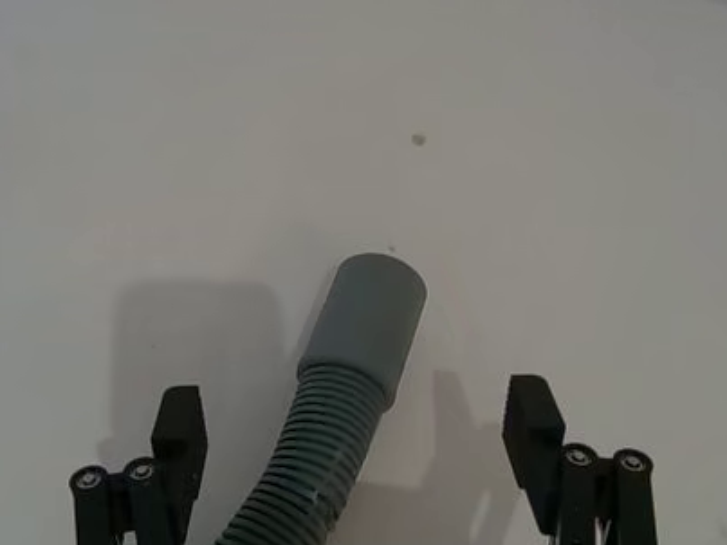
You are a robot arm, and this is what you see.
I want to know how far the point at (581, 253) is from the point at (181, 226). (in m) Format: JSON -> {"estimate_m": 0.13}
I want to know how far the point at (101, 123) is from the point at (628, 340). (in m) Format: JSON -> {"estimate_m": 0.19}
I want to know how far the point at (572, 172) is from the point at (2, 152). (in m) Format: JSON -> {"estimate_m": 0.19}
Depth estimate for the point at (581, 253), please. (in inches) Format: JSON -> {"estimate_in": 9}
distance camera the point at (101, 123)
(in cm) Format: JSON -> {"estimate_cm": 24}
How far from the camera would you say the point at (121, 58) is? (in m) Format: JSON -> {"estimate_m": 0.26}
